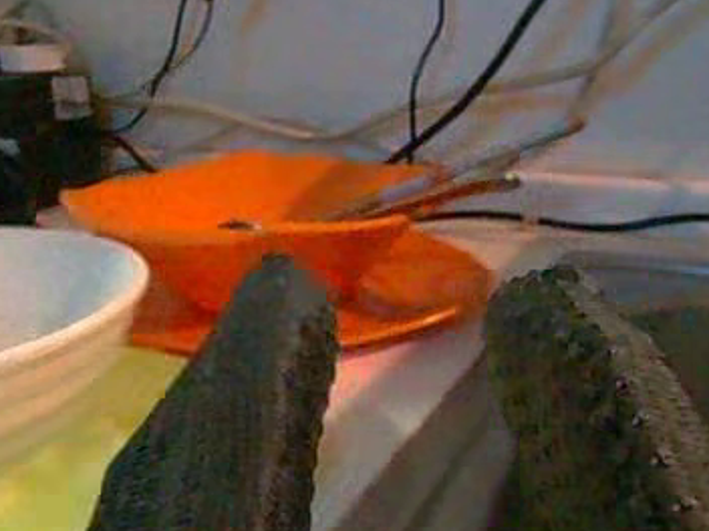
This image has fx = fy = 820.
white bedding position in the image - not in frame
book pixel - not found
